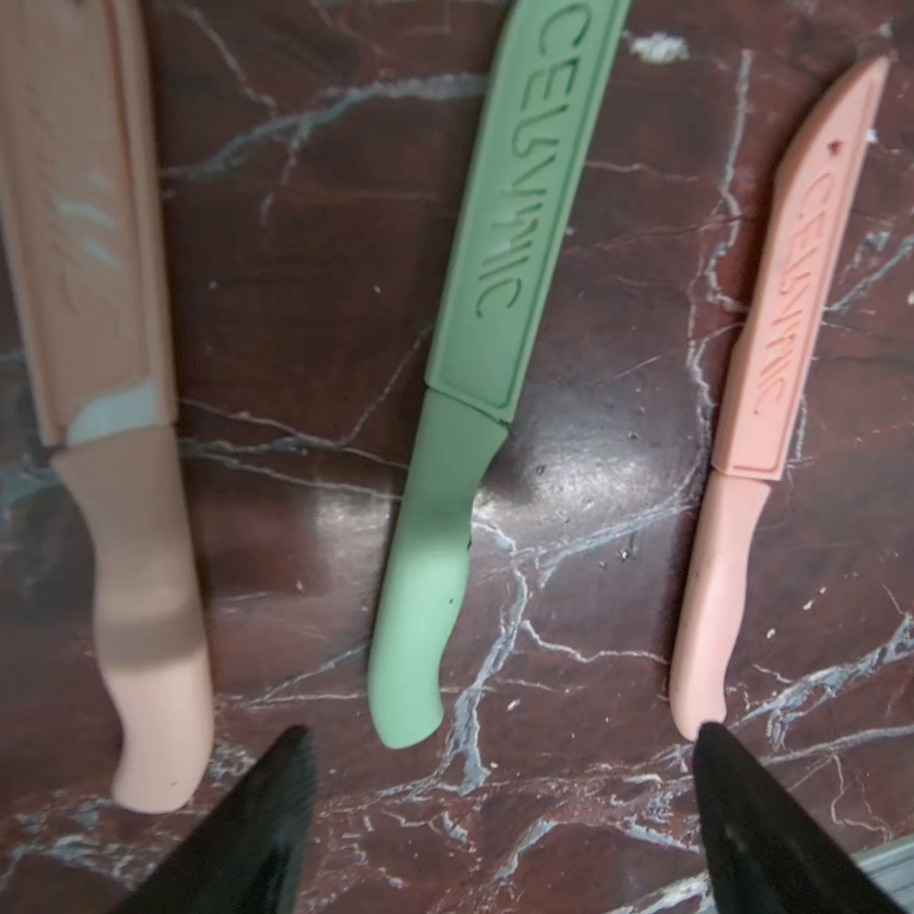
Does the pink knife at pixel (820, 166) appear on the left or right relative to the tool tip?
Right.
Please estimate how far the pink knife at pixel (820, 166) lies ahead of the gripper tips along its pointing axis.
Around 6 cm.
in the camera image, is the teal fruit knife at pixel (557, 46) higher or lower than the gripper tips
Higher.
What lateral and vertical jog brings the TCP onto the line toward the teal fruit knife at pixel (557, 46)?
Right 1 cm, up 11 cm.
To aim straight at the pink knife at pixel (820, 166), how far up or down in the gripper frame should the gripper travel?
Up 9 cm.
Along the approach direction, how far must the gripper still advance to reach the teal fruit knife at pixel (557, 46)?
Around 4 cm.
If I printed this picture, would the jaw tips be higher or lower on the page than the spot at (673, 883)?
Higher.
